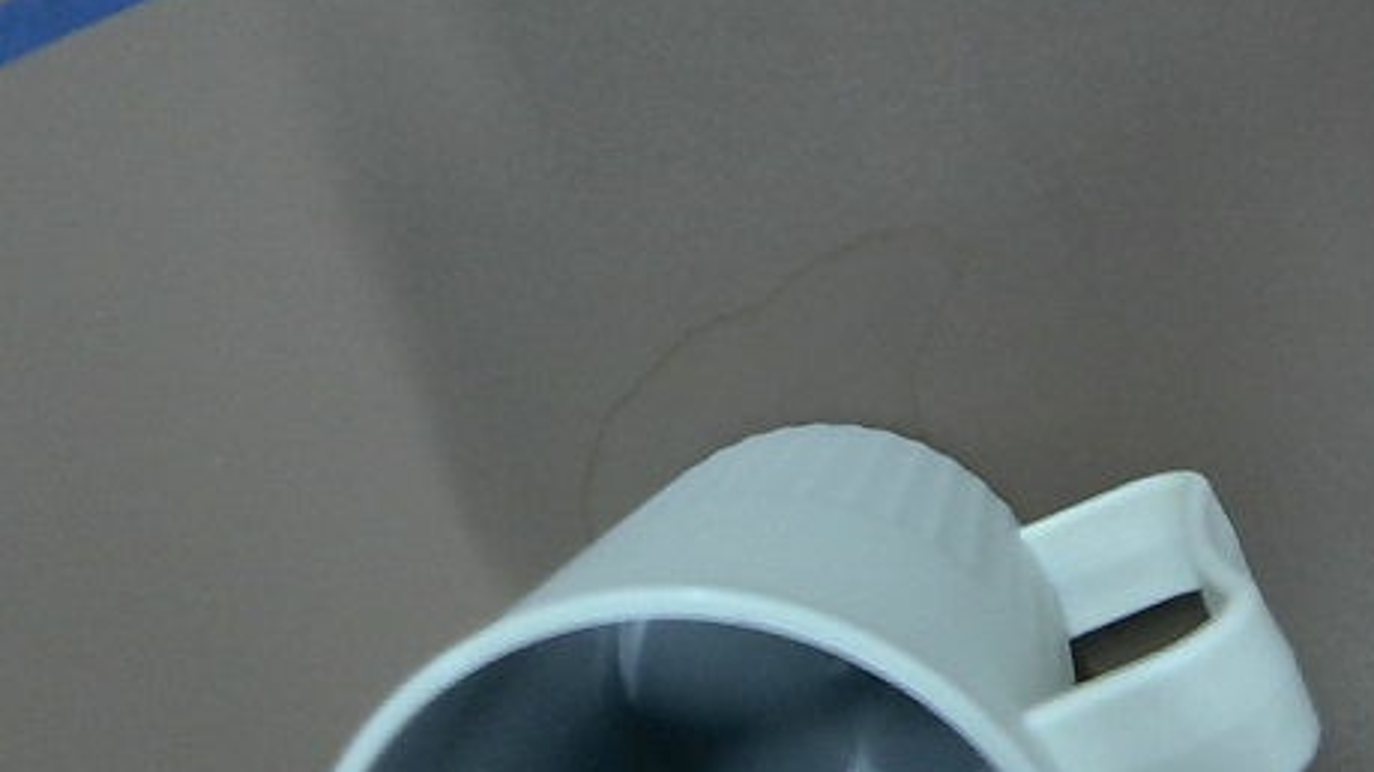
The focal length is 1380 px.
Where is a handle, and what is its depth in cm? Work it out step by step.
Location: (1174, 743)
Edges: (1023, 722), (1267, 608)
Size in pixels = √((1267 − 1023)² + (722 − 608)²) = 269 px
Physical size ≈ 2.8 cm
Depth = focal length × physical size ÷ size in pixels = 1380 × 2.8 ÷ 269 = 14.4 cm
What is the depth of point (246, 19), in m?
0.237
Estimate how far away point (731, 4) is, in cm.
22.8
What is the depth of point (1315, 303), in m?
0.220
